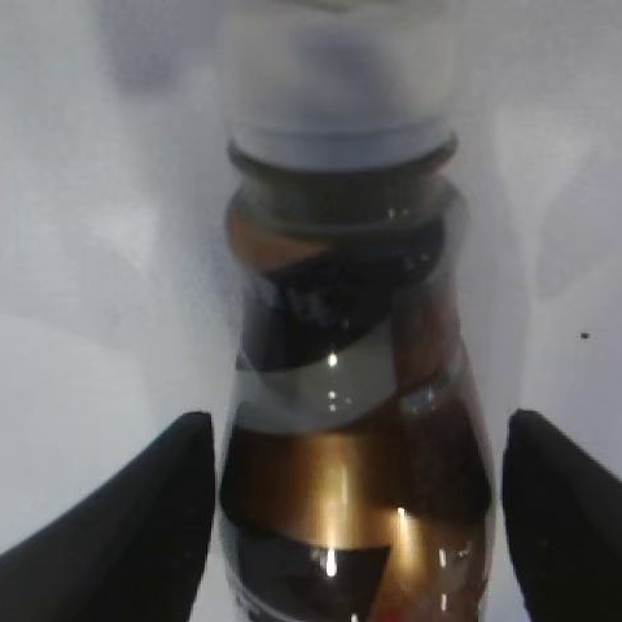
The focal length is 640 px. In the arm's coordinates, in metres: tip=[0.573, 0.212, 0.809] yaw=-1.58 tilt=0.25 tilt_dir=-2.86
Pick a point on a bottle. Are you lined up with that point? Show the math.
Bottle: pixel (355, 493)
Where the gripper would land: (360, 457)
Error right in the picture: about -0.002 m
Error up in the picture: about 0.009 m (as if seen from straight overhead; perspective puts the point's pixel below the landing spot)
Picture right, in the arm's axes = (cos(yaw), sin(yaw)) = (cos(-1.58), sin(-1.58)) = (-0.009, -1.000)
Picture up, in the arm's axes = (-sin(yaw), cos(yaw)) = (1.000, -0.009)
Move = error right * picture right + error up * picture up = -0.002 * (-0.009, -1.000) + 0.009 * (1.000, -0.009) = (0.009, 0.002) m
Target = tip + move = (0.573, 0.212) + (0.009, 0.002) = (0.582, 0.214) m
Length of the move = sqrt(0.009^2 + 0.002^2) = 0.009 m
Lined up (within 0.02 m)? 0.009 < 0.02, so yes
